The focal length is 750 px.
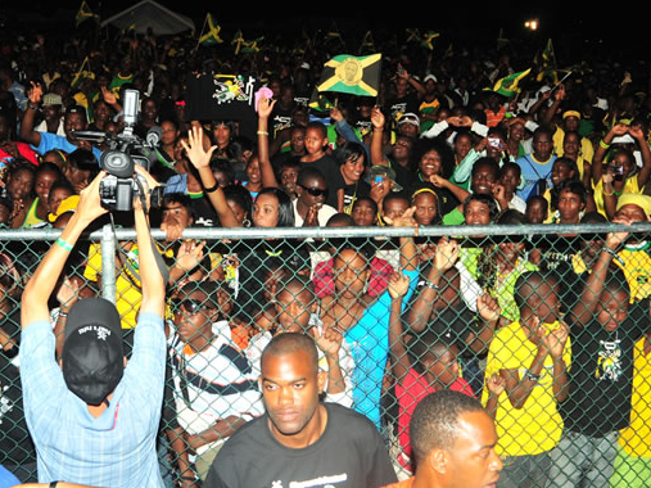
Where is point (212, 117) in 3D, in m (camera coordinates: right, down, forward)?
(-0.99, -1.12, 6.58)

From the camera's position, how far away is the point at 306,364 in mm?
3061

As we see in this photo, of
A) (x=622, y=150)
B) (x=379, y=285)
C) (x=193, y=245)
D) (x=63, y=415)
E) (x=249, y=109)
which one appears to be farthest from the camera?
(x=622, y=150)

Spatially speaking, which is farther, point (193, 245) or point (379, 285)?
point (379, 285)

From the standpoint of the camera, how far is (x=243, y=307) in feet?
14.3

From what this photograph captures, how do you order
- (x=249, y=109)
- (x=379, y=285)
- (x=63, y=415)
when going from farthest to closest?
(x=249, y=109) → (x=379, y=285) → (x=63, y=415)

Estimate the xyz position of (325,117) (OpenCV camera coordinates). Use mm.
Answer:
(2, -1616, 9472)

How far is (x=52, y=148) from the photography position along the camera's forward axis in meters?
7.98

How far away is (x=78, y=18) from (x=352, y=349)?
1472cm

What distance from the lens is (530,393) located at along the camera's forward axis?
4127 millimetres

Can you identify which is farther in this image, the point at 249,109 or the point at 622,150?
the point at 622,150

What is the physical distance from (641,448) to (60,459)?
323 cm

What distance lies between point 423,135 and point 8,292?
6208mm

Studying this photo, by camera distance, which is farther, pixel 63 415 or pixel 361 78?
pixel 361 78

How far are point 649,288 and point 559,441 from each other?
136 cm

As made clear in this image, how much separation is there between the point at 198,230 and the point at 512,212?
10.4 feet

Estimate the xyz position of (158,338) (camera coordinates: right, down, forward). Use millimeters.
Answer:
(-700, 395, 3185)

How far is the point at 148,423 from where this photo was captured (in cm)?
305

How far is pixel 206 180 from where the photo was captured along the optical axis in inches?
215

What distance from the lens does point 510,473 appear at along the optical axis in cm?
423

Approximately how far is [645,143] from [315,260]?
456 centimetres

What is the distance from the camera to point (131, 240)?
3.59 metres

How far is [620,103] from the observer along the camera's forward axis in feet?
38.3
